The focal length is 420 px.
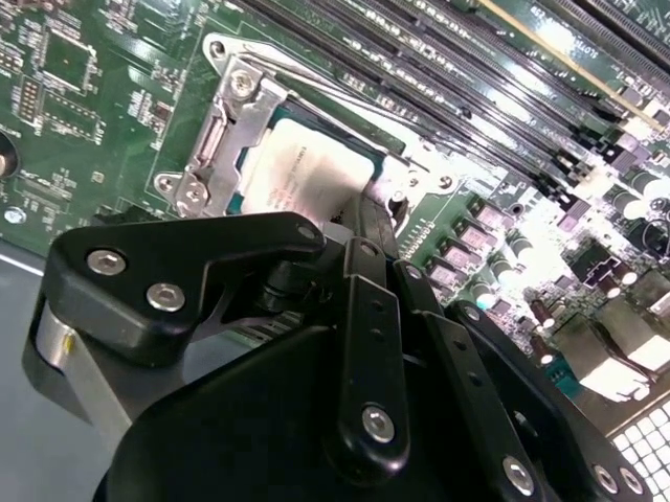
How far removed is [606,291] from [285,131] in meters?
0.145

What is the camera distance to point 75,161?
0.162 m

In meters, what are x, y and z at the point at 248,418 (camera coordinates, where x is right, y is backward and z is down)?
(-0.013, -0.064, 0.027)

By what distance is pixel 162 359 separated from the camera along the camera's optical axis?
73 millimetres

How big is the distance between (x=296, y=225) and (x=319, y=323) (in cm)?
3.2

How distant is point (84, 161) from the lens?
6.39 inches

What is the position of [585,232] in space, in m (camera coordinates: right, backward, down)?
(0.104, -0.169, -0.006)

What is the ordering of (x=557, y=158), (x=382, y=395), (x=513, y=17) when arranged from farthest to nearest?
(x=557, y=158)
(x=513, y=17)
(x=382, y=395)

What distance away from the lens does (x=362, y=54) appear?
0.137 metres

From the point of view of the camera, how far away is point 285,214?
0.391 feet

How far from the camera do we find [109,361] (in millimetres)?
70

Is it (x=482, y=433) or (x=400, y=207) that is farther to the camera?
(x=400, y=207)

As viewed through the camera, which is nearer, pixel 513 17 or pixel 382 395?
pixel 382 395

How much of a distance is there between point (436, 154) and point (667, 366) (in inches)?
5.06

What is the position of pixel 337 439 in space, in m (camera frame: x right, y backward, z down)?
(0.001, -0.062, 0.029)

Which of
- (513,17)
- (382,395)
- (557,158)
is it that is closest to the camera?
(382,395)

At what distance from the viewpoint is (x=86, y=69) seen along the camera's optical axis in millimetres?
145

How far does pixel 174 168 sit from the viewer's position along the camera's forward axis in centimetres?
16.2

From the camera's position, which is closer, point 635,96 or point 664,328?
point 635,96

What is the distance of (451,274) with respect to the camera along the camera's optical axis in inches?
6.85

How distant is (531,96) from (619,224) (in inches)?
2.71

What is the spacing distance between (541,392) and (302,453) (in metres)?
0.066

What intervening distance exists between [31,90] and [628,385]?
0.260 m
